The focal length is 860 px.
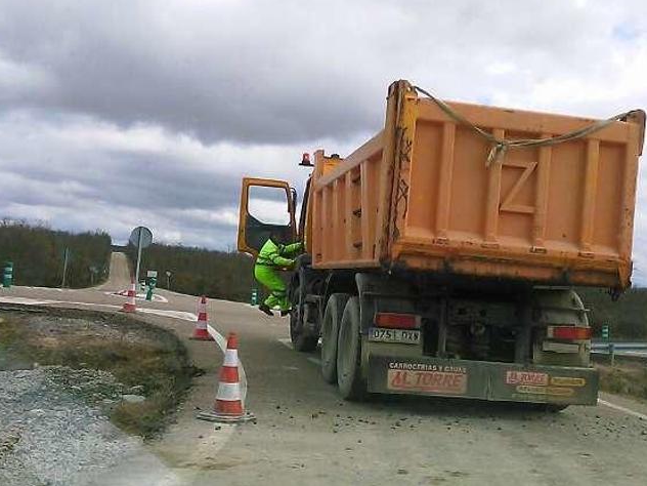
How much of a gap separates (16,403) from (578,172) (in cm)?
598

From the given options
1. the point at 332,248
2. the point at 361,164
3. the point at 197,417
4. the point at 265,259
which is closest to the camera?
the point at 197,417

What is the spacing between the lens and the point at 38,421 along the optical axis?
7.58 m

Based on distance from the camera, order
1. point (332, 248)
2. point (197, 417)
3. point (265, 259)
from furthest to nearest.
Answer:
point (265, 259), point (332, 248), point (197, 417)

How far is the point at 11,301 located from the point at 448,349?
48.8 feet

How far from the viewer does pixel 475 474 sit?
635 centimetres

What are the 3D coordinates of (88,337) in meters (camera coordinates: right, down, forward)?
(-4.19, 1.69, 15.53)

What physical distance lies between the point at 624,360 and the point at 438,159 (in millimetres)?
20203

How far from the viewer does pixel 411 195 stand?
321 inches

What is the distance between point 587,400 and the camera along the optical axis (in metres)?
8.78

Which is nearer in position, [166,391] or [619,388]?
[166,391]

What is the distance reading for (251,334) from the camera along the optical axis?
1792 cm

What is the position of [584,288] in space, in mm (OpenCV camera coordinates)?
(2738, 479, 8895)

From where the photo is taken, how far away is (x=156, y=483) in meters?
5.70

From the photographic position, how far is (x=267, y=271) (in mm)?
15526

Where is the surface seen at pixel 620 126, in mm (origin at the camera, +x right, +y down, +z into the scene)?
(2981, -1166, 8469)

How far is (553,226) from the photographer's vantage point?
8.42 m

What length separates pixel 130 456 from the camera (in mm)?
6478

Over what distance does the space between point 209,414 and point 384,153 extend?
118 inches

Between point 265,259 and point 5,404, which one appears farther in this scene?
point 265,259

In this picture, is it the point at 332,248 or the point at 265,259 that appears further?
the point at 265,259

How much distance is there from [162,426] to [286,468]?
183 centimetres

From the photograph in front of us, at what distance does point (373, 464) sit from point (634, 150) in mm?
4231
